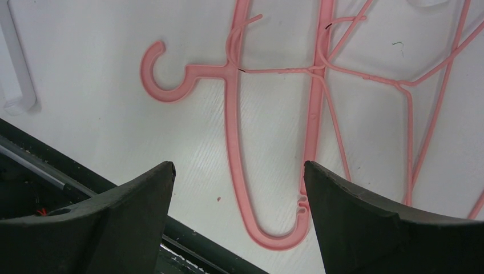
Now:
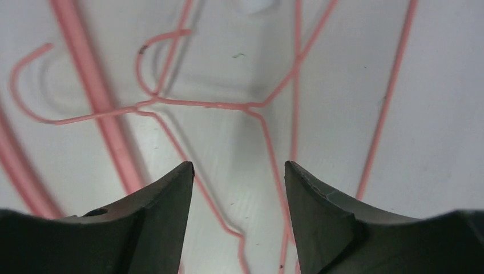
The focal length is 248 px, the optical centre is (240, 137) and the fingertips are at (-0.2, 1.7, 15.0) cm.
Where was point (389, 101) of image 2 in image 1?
out of view
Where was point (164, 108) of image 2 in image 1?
[330, 73]
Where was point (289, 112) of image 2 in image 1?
[434, 94]
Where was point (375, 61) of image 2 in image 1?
out of view
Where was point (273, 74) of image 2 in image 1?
[425, 61]
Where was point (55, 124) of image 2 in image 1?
[246, 72]
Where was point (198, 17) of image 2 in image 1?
[372, 7]
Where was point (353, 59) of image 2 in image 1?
out of view
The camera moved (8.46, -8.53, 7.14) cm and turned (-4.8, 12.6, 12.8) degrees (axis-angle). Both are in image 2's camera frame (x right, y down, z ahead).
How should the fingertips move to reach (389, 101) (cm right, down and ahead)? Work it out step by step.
In image 1: out of view, so can't triangulate
Depth: about 22.1 cm
Right of the camera = (x - centre x) * depth / focal length = (389 - 240) * 22.1 / 248 = 13.3 cm
Down from the camera = (y - centre y) * depth / focal length = (101 - 137) * 22.1 / 248 = -3.2 cm
Offset = (right, down, depth) - fingertips = (13.3, -3.2, 22.1) - (-0.2, 1.7, 15.0) = (13.5, -4.9, 7.1) cm
If I closed now, would that point be between the fingertips? no
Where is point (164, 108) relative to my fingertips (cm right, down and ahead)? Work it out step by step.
In image 1: (330, 73)
Lens distortion: small
With the camera's turn undone = (330, 73) rotated by (4.8, -12.6, -12.8) degrees = (256, 42)
Parallax in x = 256 - 164 = 92 px
Pixels from centre = 256 - 240 = 16 px
Depth = (focal length * move right - pixels from centre * move ahead) / parallax = (248 * 8.46 - 16 * 7.14) / 92 = (2098.08 - 114.24) / 92 = 1983.84 / 92 = 21.6 cm
Right of the camera = (x - centre x) * depth / focal length = (164 - 240) * 21.6 / 248 = -6.6 cm
Down from the camera = (y - centre y) * depth / focal length = (108 - 137) * 21.6 / 248 = -2.5 cm
Offset = (right, down, depth) - fingertips = (-6.6, -2.5, 21.6) - (-0.2, 1.7, 15.0) = (-6.4, -4.2, 6.6) cm
If I closed now, would that point be between the fingertips? no
